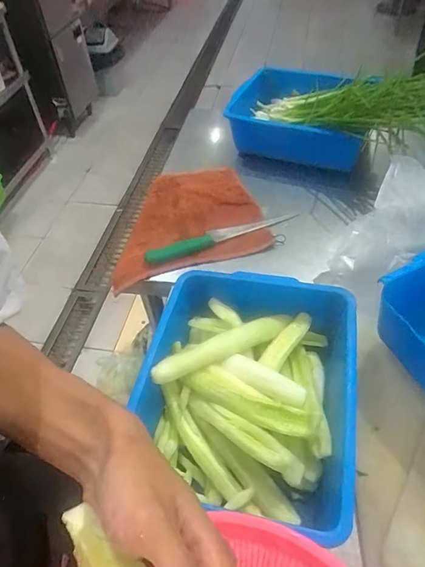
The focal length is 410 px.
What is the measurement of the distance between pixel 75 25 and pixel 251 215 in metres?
2.02

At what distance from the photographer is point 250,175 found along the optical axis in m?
0.89

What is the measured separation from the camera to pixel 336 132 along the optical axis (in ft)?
2.48

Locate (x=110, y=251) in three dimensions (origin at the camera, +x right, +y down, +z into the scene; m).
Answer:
(-0.509, -0.162, 2.071)

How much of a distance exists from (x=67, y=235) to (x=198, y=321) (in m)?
1.73

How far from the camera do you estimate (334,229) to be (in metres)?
0.72

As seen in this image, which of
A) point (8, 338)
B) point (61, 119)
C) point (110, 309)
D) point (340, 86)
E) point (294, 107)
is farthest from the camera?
point (61, 119)

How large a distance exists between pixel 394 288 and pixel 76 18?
236.8cm

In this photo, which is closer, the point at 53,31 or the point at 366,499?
the point at 366,499

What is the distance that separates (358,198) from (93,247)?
158.5cm

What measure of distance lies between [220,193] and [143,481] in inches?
26.19

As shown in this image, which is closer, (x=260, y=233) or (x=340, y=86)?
(x=260, y=233)

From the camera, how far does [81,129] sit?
2423mm

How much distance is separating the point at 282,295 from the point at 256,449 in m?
0.20

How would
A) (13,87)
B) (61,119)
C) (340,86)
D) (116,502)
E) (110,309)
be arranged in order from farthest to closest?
(61,119)
(13,87)
(110,309)
(340,86)
(116,502)

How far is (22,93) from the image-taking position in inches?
87.09

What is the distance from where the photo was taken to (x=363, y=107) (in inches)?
28.32

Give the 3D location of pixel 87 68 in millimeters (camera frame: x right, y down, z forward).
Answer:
(-716, -1230, 2366)

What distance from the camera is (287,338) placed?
0.55m

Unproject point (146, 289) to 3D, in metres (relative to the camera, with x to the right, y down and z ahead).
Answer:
(-0.112, 0.010, 0.699)

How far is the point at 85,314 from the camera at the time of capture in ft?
6.05

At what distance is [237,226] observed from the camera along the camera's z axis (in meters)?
0.74
